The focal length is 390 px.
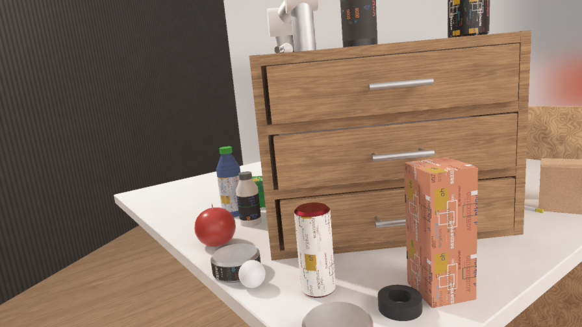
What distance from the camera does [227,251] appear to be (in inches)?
27.12

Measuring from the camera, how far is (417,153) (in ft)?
2.093

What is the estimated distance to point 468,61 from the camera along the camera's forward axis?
25.39 inches

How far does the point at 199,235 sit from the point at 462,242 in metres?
0.483

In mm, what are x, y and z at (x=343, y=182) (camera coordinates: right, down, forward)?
(92, 33, 679)

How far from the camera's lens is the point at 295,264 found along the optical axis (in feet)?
2.275

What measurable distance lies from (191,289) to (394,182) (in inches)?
79.27

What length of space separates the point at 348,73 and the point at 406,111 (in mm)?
123

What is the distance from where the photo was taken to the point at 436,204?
0.502 meters

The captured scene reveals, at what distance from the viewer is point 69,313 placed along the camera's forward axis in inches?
88.77

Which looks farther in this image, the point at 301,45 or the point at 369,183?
the point at 301,45

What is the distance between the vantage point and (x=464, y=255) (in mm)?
525

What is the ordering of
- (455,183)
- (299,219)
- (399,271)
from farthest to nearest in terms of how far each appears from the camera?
1. (399,271)
2. (299,219)
3. (455,183)

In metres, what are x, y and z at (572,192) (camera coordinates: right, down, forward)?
(0.568, 0.058, 0.792)

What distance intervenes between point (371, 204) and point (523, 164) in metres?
0.280

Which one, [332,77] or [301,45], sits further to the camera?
[301,45]

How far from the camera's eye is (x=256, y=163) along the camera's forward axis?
155.9 cm
